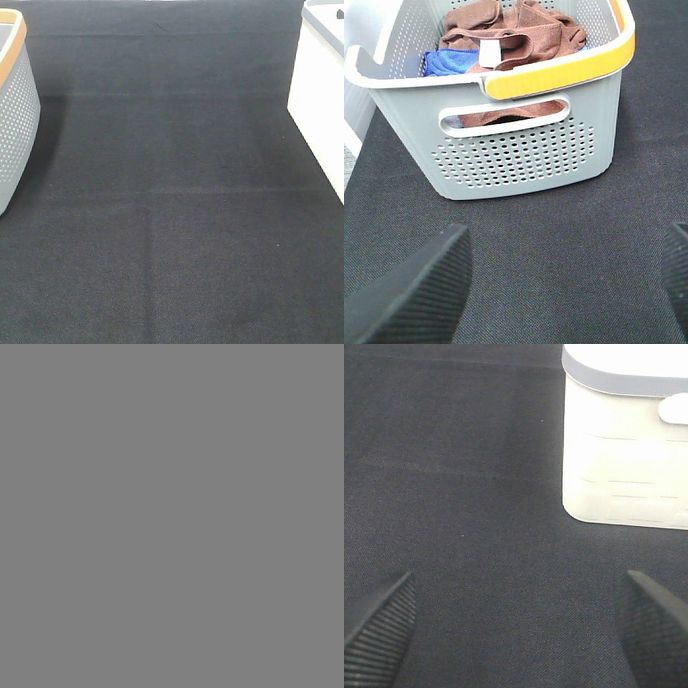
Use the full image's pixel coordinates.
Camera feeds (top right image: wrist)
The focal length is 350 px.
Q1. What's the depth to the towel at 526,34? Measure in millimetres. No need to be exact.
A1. Around 466 mm.

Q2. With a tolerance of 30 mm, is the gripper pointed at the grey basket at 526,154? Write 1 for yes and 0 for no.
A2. 0

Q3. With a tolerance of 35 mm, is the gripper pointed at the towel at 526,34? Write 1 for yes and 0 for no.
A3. 0

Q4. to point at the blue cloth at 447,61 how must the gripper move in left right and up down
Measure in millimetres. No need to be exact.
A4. Left: 160 mm, up: 19 mm.

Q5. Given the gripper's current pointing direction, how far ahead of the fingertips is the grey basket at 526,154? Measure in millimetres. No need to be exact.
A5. Around 253 mm.

